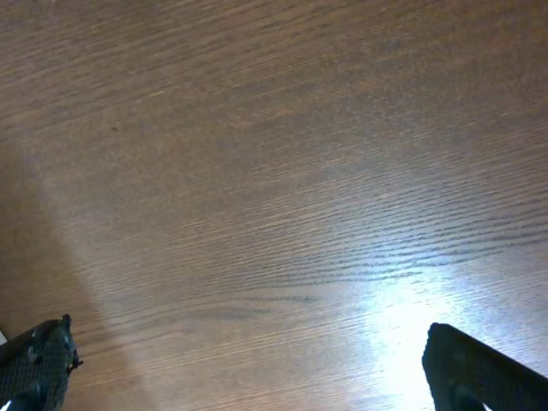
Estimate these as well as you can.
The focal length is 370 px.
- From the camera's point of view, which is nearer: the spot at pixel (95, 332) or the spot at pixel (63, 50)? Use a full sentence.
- For the spot at pixel (95, 332) versus the spot at pixel (63, 50), closer to the camera is the spot at pixel (63, 50).
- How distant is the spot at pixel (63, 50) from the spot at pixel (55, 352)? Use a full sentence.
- The real-world distance between the spot at pixel (55, 352) and the spot at pixel (63, 50) is approximately 0.200 meters.
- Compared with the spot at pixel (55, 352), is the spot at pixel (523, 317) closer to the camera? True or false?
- False.
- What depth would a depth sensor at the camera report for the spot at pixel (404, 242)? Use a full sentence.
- The camera is separated from the spot at pixel (404, 242) by 0.265 meters.
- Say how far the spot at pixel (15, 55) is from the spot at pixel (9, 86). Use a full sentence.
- Taking depth into account, the spot at pixel (15, 55) and the spot at pixel (9, 86) are 0.019 meters apart.
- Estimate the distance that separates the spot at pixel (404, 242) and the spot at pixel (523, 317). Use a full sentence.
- The segment joining the spot at pixel (404, 242) and the spot at pixel (523, 317) has a length of 0.113 meters.
